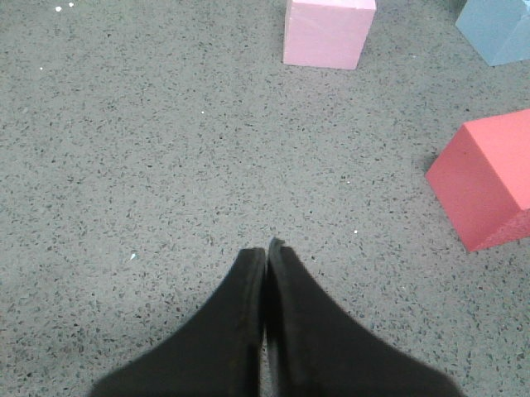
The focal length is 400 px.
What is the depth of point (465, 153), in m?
0.248
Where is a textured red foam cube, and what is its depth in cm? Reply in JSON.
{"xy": [489, 182], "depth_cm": 23.4}
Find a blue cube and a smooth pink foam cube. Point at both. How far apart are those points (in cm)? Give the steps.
Blue cube: pixel (499, 30), depth ≈ 34.4 cm
Smooth pink foam cube: pixel (329, 31), depth ≈ 31.7 cm
Offset in the image plane ≈ 14.8 cm
Depth offset = 34.4 - 31.7 = 2.7 cm
Straight-line distance = sqrt(offset in the image plane^2 + depth offset^2) = sqrt(14.8^2 + 2.7^2) = 15.0 cm
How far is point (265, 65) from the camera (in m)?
0.345
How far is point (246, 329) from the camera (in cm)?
7.5
